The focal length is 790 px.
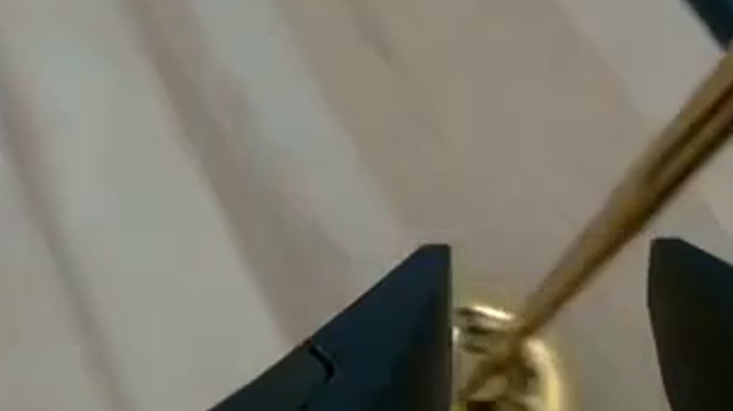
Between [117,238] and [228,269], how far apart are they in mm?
33

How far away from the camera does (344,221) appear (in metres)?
0.244

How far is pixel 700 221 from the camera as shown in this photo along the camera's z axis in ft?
0.814

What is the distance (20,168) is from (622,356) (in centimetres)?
18.8

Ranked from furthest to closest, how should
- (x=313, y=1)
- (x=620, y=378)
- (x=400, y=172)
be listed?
(x=313, y=1)
(x=400, y=172)
(x=620, y=378)

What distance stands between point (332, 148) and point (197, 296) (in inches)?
2.35

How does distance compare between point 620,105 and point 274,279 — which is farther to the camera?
point 620,105

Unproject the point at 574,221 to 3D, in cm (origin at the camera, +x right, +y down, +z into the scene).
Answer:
(6.7, 0.5, 24.6)

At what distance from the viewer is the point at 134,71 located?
0.259 meters

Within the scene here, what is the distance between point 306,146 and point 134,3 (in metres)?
0.077

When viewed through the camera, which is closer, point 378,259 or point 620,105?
point 378,259

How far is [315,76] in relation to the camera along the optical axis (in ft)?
0.856

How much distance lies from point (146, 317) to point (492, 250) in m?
0.102

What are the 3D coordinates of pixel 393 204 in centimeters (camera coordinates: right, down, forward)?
(0.9, -0.1, 24.6)

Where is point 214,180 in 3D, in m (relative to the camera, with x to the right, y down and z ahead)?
(-0.045, -0.008, 0.247)

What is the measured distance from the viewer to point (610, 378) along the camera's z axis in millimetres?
230

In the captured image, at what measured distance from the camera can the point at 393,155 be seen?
0.828 feet

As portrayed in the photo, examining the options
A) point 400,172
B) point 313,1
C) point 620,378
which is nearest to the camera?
point 620,378

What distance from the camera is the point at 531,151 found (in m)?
0.254

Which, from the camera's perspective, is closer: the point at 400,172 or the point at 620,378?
the point at 620,378

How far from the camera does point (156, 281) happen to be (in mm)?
236

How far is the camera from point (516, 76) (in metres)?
0.264

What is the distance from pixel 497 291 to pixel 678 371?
0.481ft
